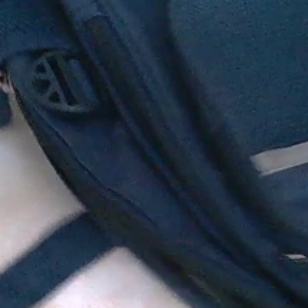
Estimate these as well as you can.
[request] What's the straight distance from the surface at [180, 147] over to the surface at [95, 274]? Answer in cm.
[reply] 7.8 centimeters
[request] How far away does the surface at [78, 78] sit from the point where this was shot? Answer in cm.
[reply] 24.3 centimeters
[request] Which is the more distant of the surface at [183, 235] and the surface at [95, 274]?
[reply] the surface at [95, 274]
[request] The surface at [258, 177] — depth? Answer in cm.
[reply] 22.3 centimeters
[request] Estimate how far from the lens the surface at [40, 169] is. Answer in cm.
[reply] 27.8 centimeters
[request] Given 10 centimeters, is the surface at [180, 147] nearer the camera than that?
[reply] no
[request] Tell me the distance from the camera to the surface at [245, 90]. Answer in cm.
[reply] 24.6 centimeters
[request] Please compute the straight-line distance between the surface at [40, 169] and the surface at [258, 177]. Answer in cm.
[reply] 11.1 centimeters
